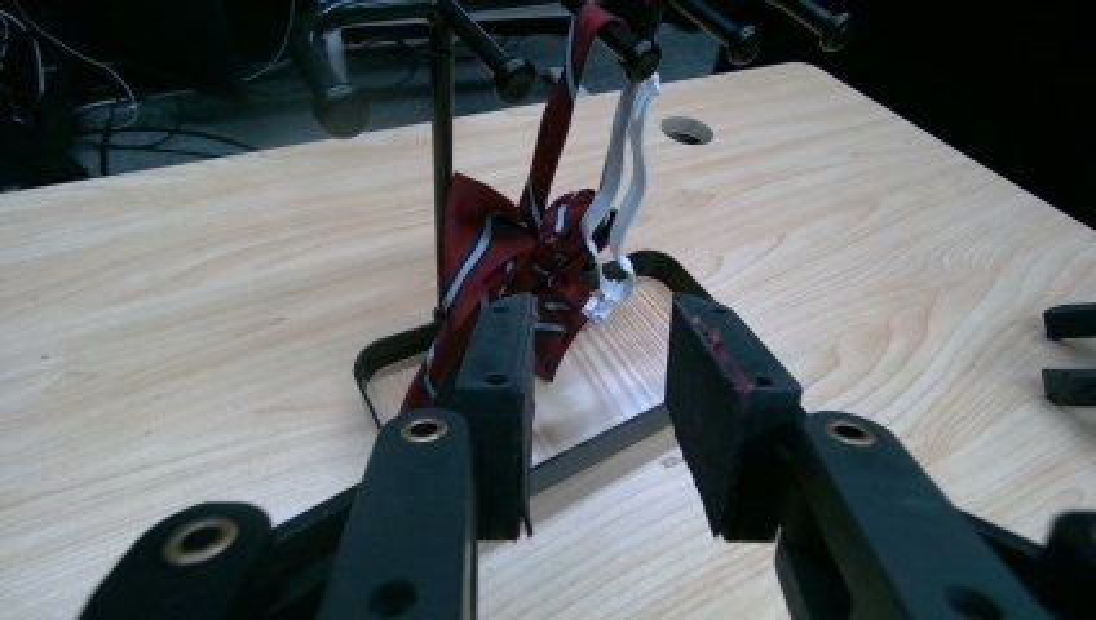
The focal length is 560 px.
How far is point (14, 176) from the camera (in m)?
1.20
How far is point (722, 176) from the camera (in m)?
0.47
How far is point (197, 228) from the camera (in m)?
0.36
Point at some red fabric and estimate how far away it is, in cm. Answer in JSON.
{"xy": [513, 251], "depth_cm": 23.3}
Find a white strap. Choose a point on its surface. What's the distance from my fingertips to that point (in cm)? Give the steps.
Where the fingertips would meet: pixel (596, 347), depth ≈ 11.4 cm
White strap: pixel (629, 122), depth ≈ 20.5 cm
Forward = object depth − fingertip depth = 20.5 − 11.4 = 9.1 cm
Right of the fingertips ≈ 2.0 cm
Down from the fingertips ≈ -7.6 cm
Straight-line distance = √(forward² + right² + down²) = √(9.1² + 2.0² + (-7.6)²) = 12.0 cm
